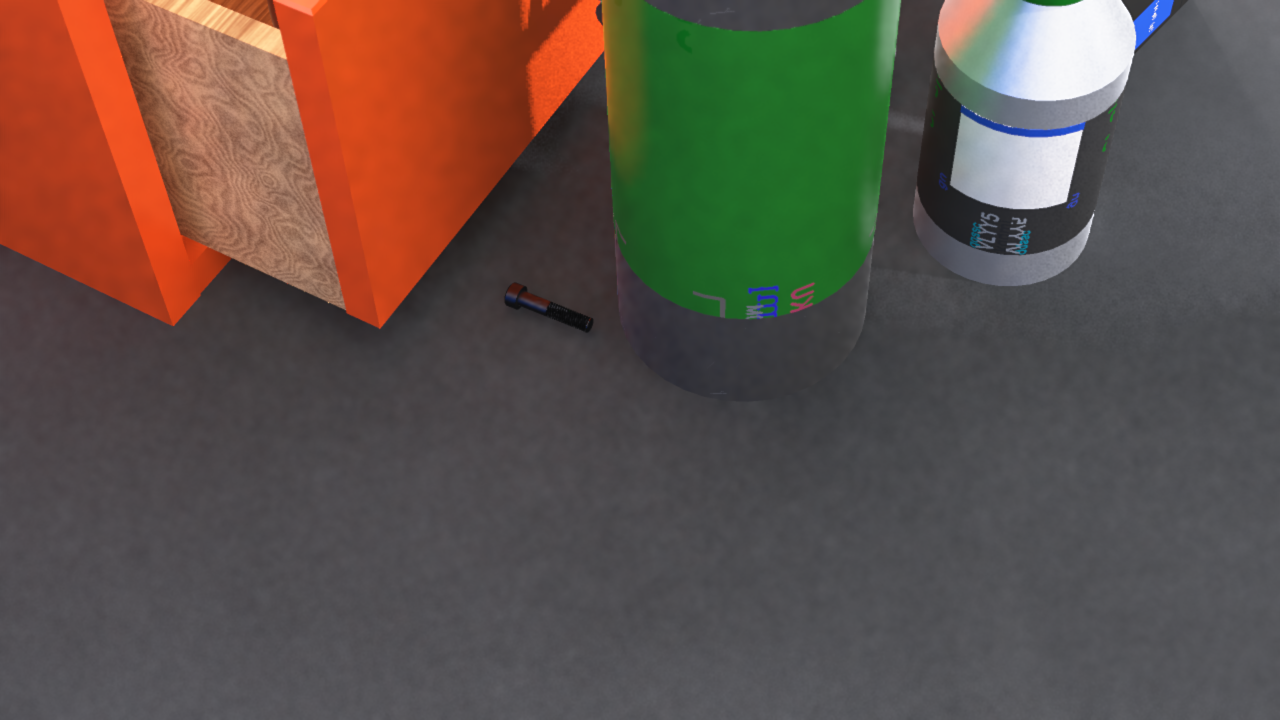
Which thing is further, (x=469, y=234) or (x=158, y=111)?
(x=469, y=234)

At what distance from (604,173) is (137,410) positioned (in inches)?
6.52

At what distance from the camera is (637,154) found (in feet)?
1.678

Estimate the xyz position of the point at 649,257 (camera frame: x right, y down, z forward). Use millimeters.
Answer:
(3, -28, 541)

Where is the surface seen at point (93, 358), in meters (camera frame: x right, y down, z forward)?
(-0.166, 0.000, 0.592)

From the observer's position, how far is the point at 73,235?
0.588 meters

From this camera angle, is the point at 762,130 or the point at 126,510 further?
the point at 126,510

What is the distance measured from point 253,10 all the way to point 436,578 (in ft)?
0.735

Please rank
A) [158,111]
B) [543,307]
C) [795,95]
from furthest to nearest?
[543,307] → [158,111] → [795,95]

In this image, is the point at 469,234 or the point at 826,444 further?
the point at 469,234

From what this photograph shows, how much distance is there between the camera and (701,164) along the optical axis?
0.497 metres

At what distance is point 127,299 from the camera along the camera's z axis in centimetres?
60.2

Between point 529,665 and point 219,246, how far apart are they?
168 mm

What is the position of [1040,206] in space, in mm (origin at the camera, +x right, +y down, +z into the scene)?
(117, -45, 571)

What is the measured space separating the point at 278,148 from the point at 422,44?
0.049m

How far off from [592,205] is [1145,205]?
0.176 metres

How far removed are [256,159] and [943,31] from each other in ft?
0.644

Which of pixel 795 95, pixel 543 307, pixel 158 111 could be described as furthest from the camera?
pixel 543 307

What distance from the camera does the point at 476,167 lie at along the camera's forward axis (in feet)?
1.942

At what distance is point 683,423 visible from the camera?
57.3cm

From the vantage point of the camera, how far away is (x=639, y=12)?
468mm

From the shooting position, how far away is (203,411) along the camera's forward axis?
1.902ft

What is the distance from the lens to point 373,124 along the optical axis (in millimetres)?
524
